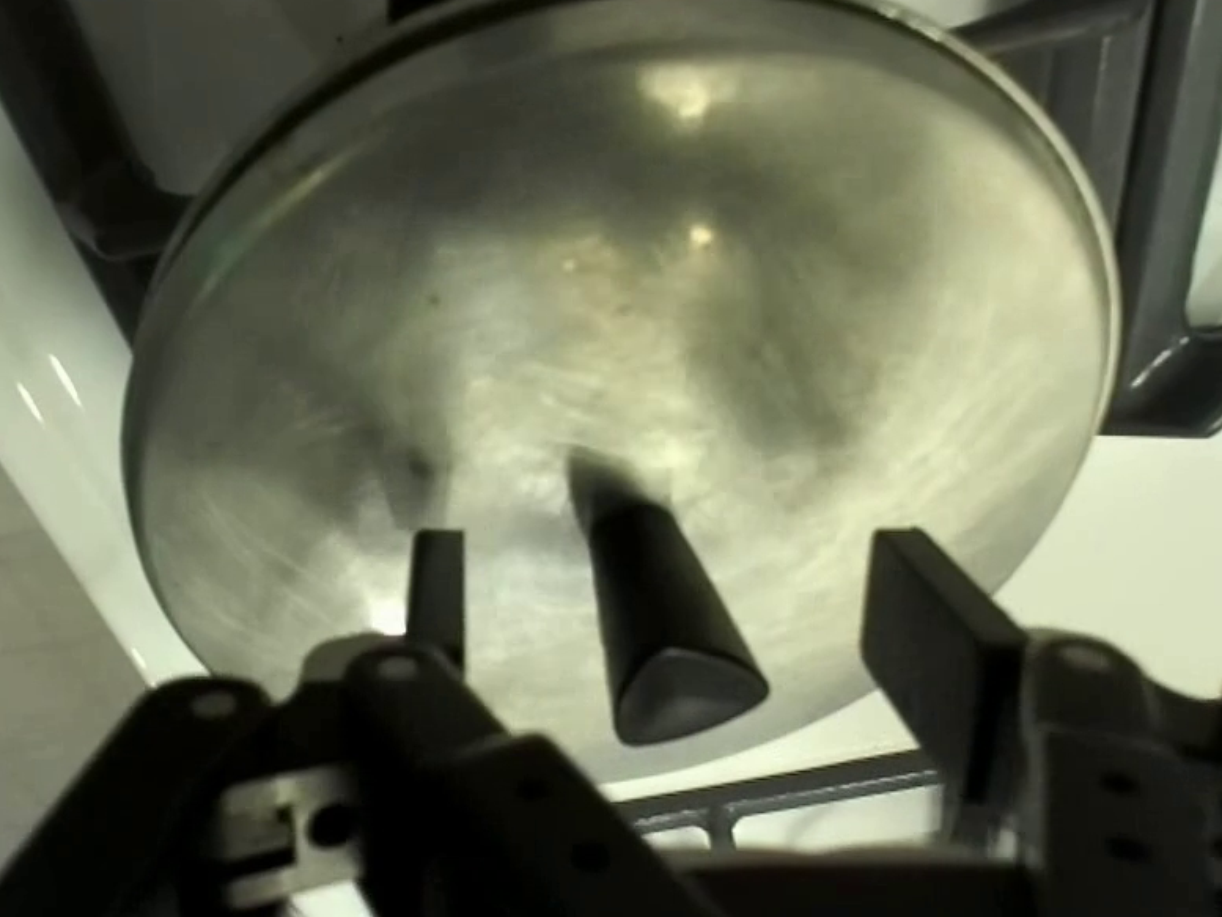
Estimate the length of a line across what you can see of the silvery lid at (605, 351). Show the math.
Actual size ~ 13.7 cm
Opposite edges: (178, 229), (1072, 484)
Apparent size = sqrt((1072 - 178)**2 + (484 - 229)**2) = 930 px
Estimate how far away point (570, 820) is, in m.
0.092
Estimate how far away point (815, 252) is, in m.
0.140
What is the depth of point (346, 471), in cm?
15.8
